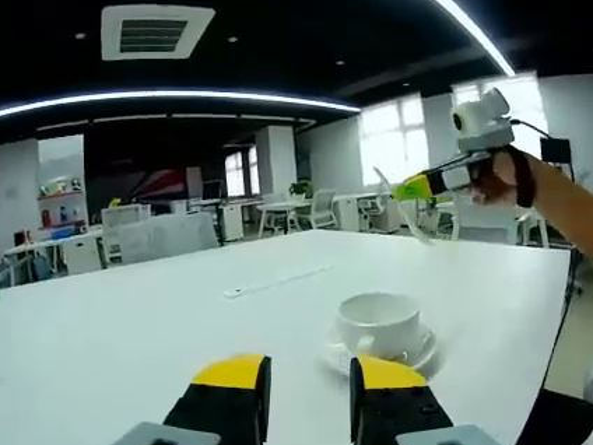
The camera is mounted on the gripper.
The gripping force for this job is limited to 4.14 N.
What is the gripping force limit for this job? The gripping force limit is 4.14 N.
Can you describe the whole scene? A wide white table fills the foreground, with a cup on a saucer and a thin white stick lying on it. Behind it is an open office with desks, chairs, shelves and bright windows under a dark ceiling with strip lights. A hand on the right holds a gripper-like device over the table.
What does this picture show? A gripper with yellow-tipped fingers faces a large table in an office, while a person's hand holds a similar device on the right.
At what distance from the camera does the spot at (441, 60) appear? 3.38 m.
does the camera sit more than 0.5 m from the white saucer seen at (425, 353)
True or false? False.
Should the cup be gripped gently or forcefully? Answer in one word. Gently
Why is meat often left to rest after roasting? Resting helps the meat keep its juices when it is cut.
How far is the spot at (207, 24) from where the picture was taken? 2.03 m.
